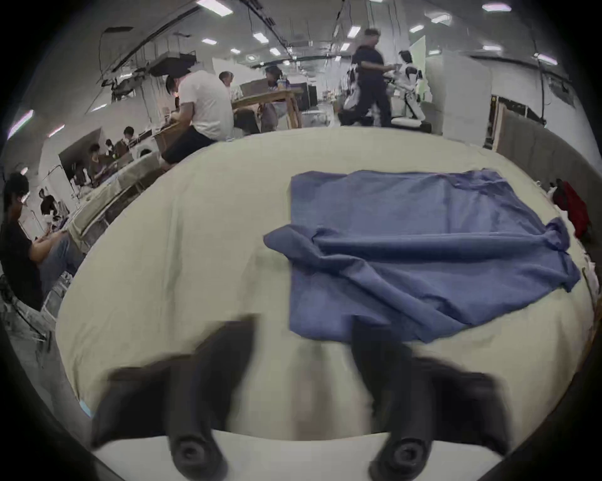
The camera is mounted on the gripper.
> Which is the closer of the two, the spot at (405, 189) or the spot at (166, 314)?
The nearer one is the spot at (166, 314).
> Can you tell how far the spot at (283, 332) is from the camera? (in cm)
Depth: 14.1 centimeters.
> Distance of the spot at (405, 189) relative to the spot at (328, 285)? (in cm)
Best guess: 23.3 centimeters.
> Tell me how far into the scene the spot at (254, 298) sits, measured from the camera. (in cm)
It's roughly 16.9 centimeters from the lens.
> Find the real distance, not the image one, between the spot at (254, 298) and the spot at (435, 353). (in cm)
Around 17.7 centimeters.
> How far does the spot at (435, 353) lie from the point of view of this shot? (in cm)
That's 10.2 centimeters.
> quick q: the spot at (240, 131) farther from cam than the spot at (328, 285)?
yes
